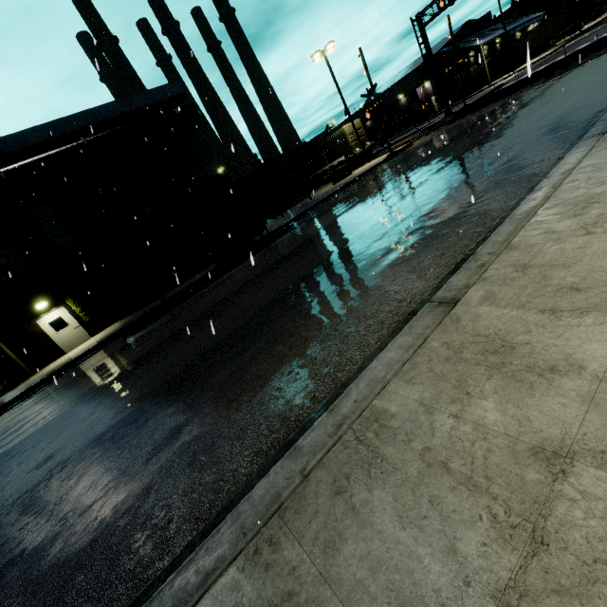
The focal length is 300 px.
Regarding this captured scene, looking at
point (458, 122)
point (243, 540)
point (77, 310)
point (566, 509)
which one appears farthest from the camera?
point (458, 122)

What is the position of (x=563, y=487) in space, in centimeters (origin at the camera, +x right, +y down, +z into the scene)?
(126, 89, 147)

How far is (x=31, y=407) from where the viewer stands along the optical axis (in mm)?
10914

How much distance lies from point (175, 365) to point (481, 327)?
20.4 feet

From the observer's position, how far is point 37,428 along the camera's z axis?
8.14 m

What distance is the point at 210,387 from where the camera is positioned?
16.4 feet

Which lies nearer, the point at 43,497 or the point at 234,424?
the point at 234,424

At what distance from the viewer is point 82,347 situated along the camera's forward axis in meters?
16.7

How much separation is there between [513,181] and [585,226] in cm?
366

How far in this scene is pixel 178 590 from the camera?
77.4 inches

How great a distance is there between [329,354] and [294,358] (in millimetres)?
628

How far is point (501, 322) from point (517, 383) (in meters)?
0.71

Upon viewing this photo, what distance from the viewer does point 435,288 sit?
3.99 meters

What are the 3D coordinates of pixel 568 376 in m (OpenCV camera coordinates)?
(1.68, 0.46, 1.92)

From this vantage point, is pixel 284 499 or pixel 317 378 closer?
pixel 284 499

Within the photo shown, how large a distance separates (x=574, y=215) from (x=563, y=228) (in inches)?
11.4

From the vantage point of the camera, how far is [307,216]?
62.0 feet

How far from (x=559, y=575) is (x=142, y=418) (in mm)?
5639

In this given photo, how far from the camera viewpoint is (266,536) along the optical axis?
2008 mm

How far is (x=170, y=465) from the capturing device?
12.1ft

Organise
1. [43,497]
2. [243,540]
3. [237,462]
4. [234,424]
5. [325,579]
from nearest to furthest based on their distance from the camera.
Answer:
[325,579], [243,540], [237,462], [234,424], [43,497]

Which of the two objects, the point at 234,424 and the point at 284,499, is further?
the point at 234,424

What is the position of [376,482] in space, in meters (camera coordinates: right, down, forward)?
(0.47, 1.15, 1.95)
